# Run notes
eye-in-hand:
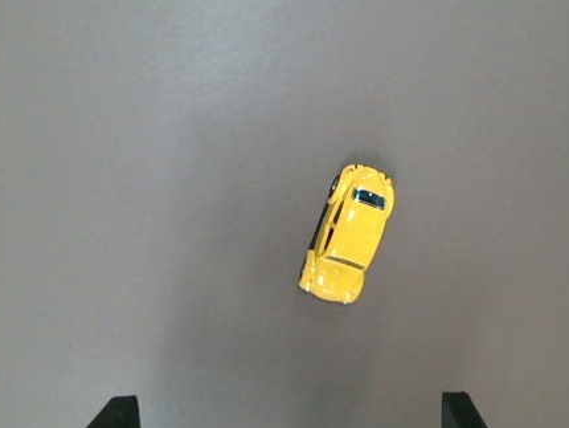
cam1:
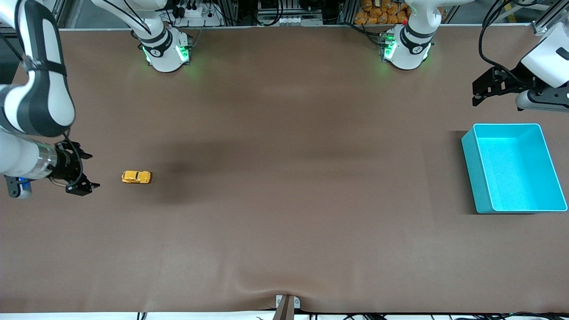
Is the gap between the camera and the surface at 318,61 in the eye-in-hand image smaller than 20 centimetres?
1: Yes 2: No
2
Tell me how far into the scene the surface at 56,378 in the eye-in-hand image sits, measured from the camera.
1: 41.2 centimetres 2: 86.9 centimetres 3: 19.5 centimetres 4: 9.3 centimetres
1
